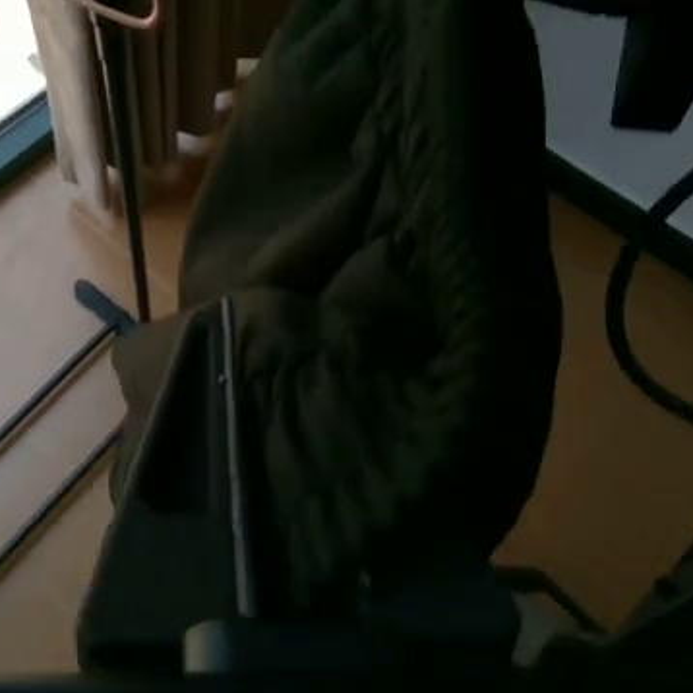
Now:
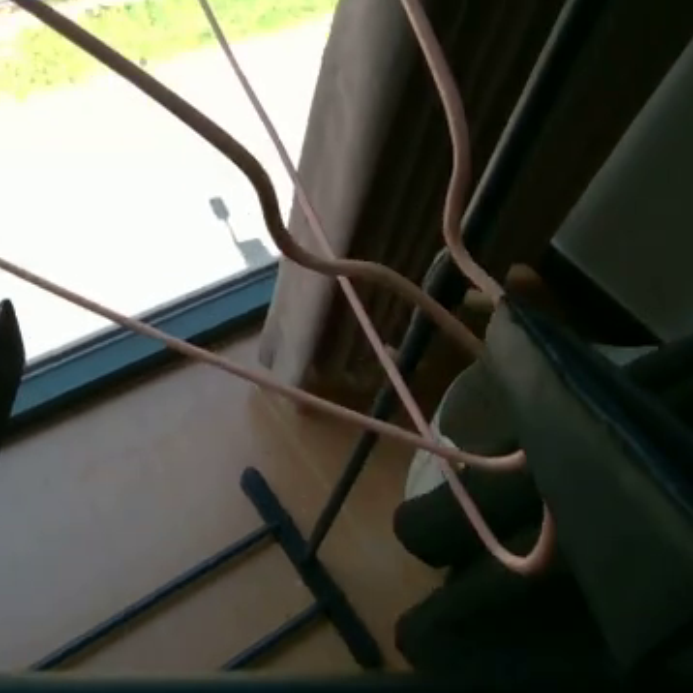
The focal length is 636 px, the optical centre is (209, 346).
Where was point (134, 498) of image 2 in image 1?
out of view
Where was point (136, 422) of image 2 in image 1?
out of view
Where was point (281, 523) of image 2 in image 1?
[120, 319]
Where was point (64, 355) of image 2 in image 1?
out of view
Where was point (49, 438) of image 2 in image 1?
out of view
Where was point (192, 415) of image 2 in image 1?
[15, 248]
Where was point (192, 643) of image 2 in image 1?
[68, 441]
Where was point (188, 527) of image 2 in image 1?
[38, 348]
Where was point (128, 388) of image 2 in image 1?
out of view
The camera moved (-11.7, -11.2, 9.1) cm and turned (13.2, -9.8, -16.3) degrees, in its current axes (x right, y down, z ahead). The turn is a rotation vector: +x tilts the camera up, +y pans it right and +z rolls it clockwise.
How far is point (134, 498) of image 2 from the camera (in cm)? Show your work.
In image 1: out of view, so can't triangulate
Estimated depth ~ 123.9 cm
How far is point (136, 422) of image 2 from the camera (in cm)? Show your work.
In image 1: out of view, so can't triangulate
Estimated depth ~ 134.2 cm
